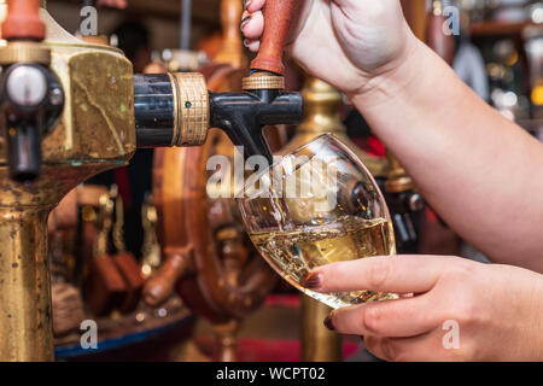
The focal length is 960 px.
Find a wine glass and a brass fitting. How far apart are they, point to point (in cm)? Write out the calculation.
Wine glass: at (317, 215), depth ≈ 56.9 cm
Brass fitting: at (191, 109), depth ≈ 54.1 cm
Gap in the image plane ≈ 9.4 cm
Depth gap = 56.9 − 54.1 = 2.8 cm
Distance = √(gap in the image plane² + depth gap²) = √(9.4² + 2.8²) = 9.8 cm
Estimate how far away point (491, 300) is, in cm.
53.2
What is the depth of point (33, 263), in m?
0.515
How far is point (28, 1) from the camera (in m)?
0.459
